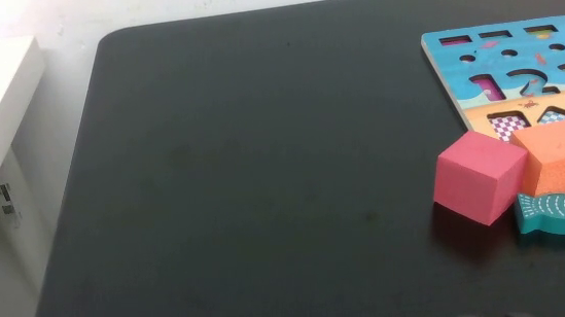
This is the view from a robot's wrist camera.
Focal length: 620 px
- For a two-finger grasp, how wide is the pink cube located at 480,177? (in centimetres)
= 5.0
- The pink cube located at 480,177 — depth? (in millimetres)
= 347
